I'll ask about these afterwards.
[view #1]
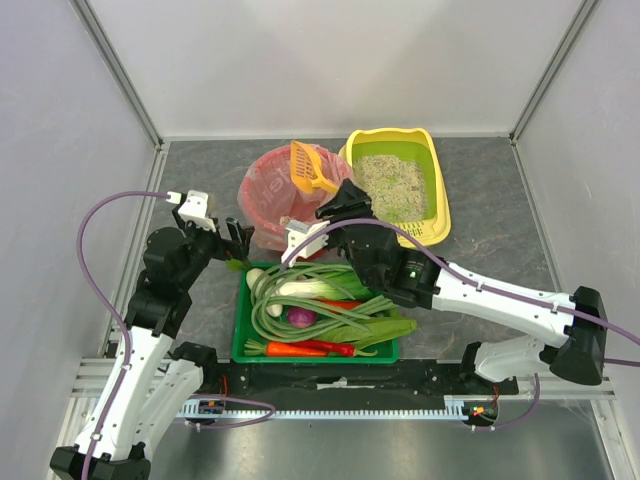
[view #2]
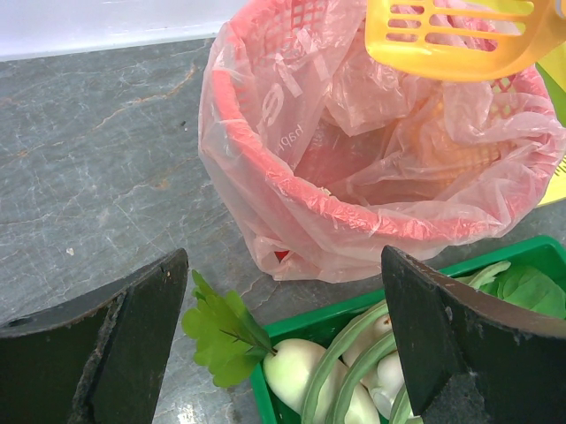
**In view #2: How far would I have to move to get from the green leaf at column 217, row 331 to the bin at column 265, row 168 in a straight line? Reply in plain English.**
Straight-line distance, the green leaf at column 217, row 331 to the bin at column 265, row 168: 131 mm.

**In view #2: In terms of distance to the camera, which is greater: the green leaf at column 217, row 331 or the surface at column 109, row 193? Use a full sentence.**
Of the green leaf at column 217, row 331 and the surface at column 109, row 193, the one with the larger depth is the surface at column 109, row 193.

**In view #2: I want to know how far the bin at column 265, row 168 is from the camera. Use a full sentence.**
Relative to the camera, the bin at column 265, row 168 sits at a depth of 199 mm.

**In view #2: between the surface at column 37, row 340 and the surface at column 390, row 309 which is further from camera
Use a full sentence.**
Between the surface at column 37, row 340 and the surface at column 390, row 309, the object deeper in the scene is the surface at column 390, row 309.

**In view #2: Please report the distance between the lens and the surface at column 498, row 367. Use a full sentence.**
The surface at column 498, row 367 is at a depth of 64 mm.

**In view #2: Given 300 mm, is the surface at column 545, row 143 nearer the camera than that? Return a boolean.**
True

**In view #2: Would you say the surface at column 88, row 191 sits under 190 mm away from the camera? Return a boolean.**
False

